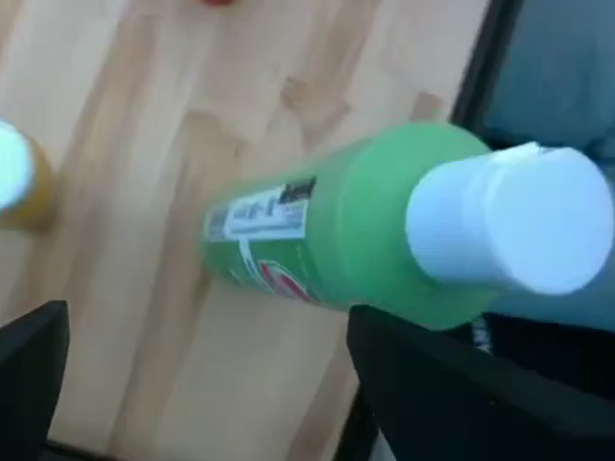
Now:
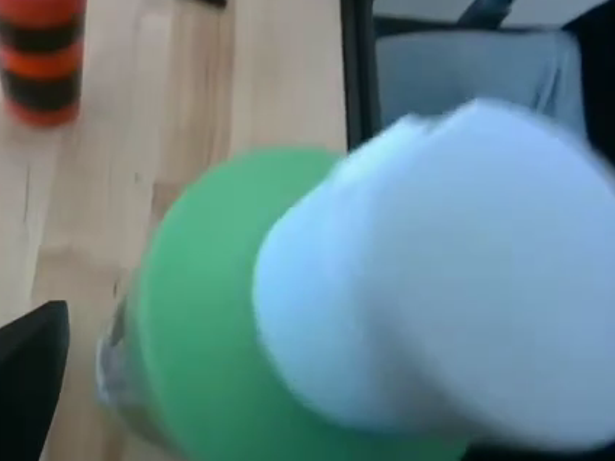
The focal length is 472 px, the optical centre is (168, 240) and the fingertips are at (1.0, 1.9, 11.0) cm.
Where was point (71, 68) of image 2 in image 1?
out of view
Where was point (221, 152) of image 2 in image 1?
[351, 62]
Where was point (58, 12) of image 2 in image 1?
out of view
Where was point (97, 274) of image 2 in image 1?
[226, 139]
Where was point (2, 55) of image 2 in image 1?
out of view
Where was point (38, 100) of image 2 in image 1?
out of view
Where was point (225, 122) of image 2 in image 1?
[362, 35]
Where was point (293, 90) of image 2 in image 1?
[433, 20]
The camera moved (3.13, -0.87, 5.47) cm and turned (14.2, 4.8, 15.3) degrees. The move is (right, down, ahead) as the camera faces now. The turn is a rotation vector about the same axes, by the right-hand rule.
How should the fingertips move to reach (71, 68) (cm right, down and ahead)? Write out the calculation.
In image 1: out of view, so can't triangulate
Depth ≈ 17.9 cm
Right of the camera = (x - centre x) * depth / focal length = (71 - 168) * 17.9 / 472 = -3.7 cm
Down from the camera = (y - centre y) * depth / focal length = (68 - 240) * 17.9 / 472 = -6.5 cm
Offset = (right, down, depth) - fingertips = (-3.7, -6.5, 17.9) - (1.0, 1.9, 11.0) = (-4.7, -8.4, 6.9) cm
Would the fingertips close on that exact spot? no
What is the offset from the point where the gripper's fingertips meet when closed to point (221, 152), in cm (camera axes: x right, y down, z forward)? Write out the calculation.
In image 1: (351, 62)
Lens distortion: small
With the camera's turn undone = (351, 62) rotated by (-14.2, -4.8, -15.3) degrees = (263, 156)
Shift in x = 263 - 221 = 42 px
Pixels from centre = 263 - 168 = 95 px
Depth = (focal length * move right - pixels from centre * move ahead) / shift = (472 * 3.13 - 95 * 5.47) / 42 = (1477.36 - 519.65) / 42 = 957.71 / 42 = 22.8 cm
Right of the camera = (x - centre x) * depth / focal length = (221 - 168) * 22.8 / 472 = 2.6 cm
Down from the camera = (y - centre y) * depth / focal length = (152 - 240) * 22.8 / 472 = -4.3 cm
Offset = (right, down, depth) - fingertips = (2.6, -4.3, 22.8) - (1.0, 1.9, 11.0) = (1.6, -6.2, 11.8) cm
Would the fingertips close on that exact spot? no
